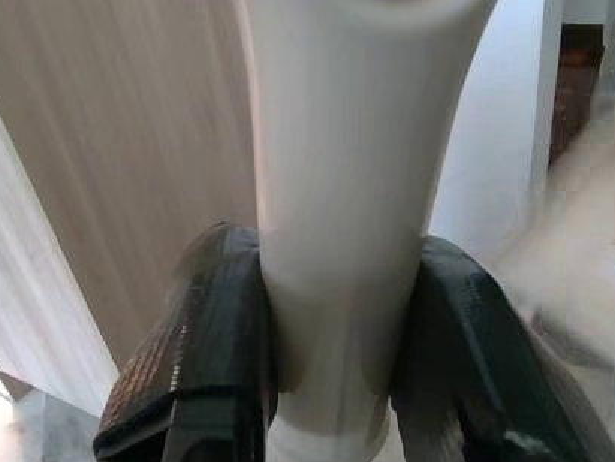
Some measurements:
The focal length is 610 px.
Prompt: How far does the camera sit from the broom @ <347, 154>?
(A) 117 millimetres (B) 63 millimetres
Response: (B) 63 millimetres

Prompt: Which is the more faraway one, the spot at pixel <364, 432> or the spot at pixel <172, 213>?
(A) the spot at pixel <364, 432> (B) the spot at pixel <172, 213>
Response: (B) the spot at pixel <172, 213>

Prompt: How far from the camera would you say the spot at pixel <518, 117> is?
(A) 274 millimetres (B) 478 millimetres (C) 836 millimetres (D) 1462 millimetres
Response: (C) 836 millimetres

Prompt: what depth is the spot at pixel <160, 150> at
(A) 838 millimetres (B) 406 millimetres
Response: (A) 838 millimetres

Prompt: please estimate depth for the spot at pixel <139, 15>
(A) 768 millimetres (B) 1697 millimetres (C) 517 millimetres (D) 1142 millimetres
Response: (A) 768 millimetres

